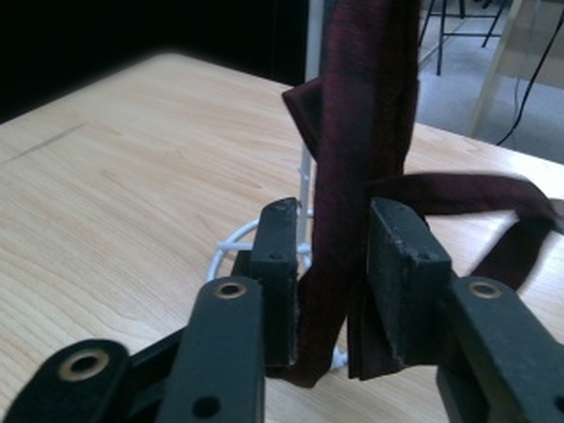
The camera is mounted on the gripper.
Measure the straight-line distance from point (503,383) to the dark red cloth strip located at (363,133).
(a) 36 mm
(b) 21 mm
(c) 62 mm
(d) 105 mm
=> c
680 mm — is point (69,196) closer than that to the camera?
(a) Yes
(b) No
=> a
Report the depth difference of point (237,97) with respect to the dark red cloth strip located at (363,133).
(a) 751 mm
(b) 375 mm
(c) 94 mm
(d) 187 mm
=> b
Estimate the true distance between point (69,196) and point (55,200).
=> 11 mm.
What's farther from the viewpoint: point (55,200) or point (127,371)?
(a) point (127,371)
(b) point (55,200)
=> b
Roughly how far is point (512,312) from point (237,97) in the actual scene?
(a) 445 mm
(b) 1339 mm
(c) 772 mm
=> a
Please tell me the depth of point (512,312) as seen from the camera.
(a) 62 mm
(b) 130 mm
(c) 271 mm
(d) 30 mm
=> a
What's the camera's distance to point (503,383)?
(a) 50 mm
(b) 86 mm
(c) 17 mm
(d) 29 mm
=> a
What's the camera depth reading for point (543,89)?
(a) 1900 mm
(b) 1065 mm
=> a
